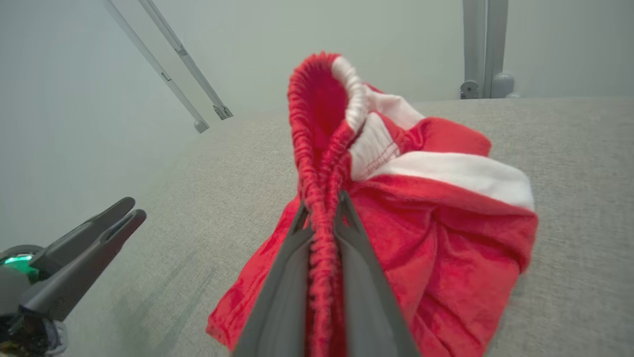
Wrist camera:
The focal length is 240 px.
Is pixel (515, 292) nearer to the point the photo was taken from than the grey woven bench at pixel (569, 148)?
Yes
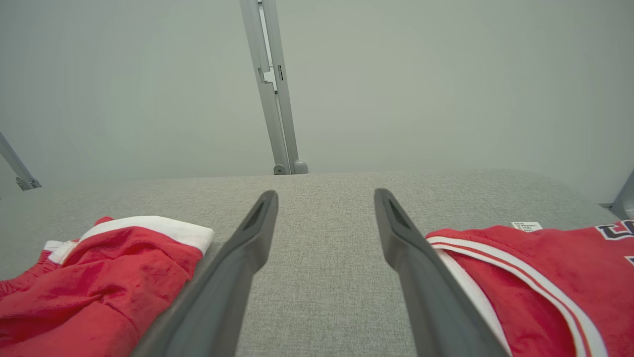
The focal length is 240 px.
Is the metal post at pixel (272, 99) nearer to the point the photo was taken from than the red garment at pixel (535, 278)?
No
